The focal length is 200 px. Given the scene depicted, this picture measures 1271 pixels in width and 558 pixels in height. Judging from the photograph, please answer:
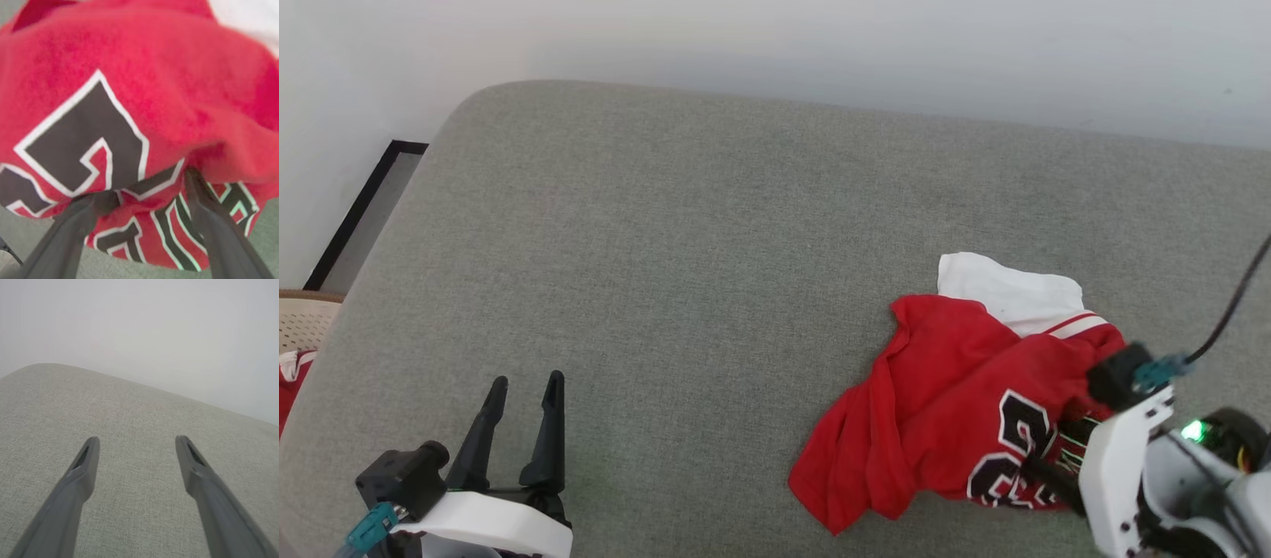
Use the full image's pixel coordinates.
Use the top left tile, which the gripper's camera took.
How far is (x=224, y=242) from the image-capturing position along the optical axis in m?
0.064

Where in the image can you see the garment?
(163, 76)

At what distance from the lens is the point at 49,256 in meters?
0.060

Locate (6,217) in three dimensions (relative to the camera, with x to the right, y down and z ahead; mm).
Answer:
(-126, 73, 183)

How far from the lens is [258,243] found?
0.392 ft

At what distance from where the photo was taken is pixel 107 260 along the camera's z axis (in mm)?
140

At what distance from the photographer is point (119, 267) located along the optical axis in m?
0.137

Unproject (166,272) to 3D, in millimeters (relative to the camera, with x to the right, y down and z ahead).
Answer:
(18, 89, 131)

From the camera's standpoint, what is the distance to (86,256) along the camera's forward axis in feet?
0.471

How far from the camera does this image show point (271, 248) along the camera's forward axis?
0.118 meters

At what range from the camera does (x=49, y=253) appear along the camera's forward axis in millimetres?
61
